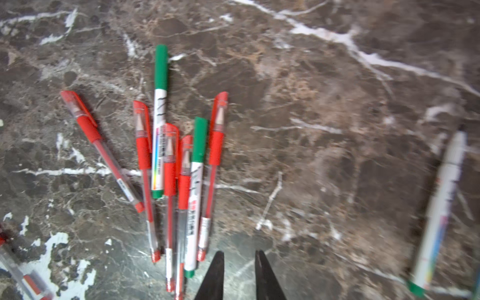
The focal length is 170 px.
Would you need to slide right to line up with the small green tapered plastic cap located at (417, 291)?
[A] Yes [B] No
A
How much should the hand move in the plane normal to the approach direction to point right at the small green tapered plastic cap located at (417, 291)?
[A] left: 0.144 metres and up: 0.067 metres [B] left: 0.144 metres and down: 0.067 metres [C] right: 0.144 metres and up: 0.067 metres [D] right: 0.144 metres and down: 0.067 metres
D
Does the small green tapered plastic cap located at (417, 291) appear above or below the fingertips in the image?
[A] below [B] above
A
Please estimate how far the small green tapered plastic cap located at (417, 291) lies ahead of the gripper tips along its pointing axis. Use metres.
0.009 metres
